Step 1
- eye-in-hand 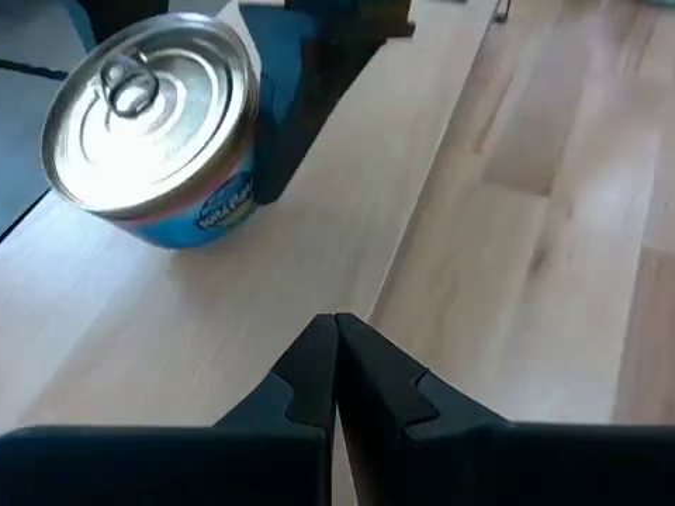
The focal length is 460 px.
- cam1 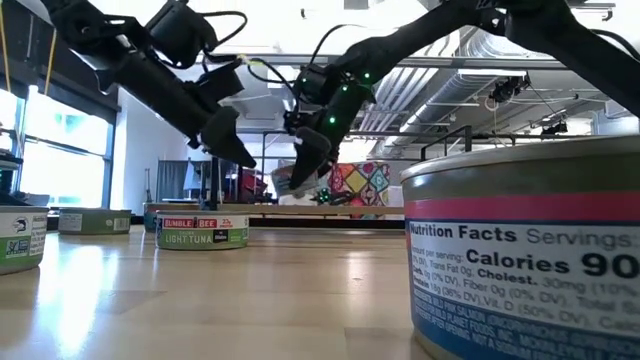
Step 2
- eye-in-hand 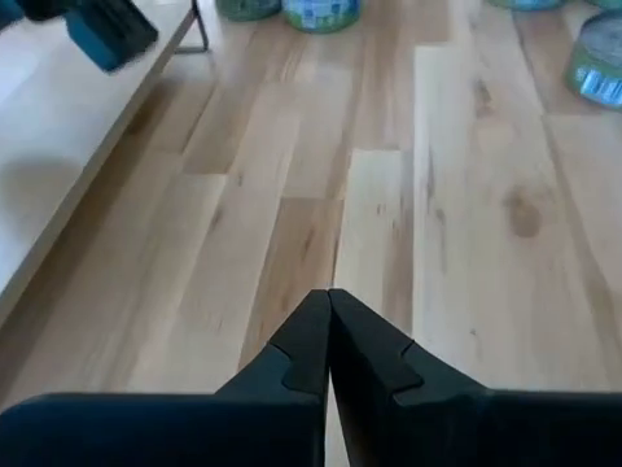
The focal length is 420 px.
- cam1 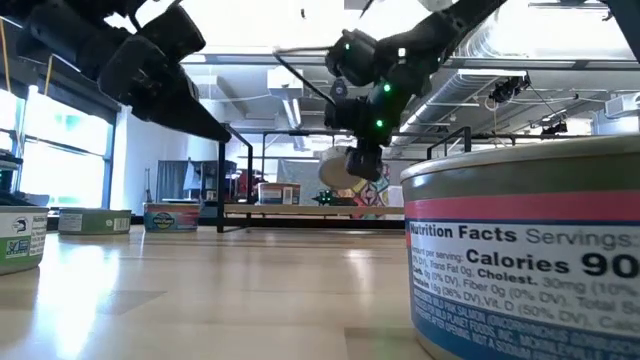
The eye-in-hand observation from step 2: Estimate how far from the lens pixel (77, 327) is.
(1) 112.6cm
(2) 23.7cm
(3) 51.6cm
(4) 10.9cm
(2)
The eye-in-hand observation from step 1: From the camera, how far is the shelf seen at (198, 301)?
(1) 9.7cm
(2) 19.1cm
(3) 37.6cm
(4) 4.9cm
(2)
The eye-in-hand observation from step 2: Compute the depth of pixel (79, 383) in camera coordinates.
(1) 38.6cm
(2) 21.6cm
(2)
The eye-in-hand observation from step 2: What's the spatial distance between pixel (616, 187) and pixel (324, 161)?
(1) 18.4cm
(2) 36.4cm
(1)
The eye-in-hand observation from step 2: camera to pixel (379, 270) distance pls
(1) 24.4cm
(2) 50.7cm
(1)
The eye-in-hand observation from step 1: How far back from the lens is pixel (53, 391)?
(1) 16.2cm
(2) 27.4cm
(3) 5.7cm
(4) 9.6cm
(1)
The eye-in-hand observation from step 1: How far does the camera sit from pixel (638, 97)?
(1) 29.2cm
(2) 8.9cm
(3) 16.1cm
(1)
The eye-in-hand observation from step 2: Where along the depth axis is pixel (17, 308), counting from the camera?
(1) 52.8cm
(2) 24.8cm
(2)
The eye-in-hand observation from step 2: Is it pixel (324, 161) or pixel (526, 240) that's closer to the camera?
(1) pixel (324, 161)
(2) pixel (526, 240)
(2)
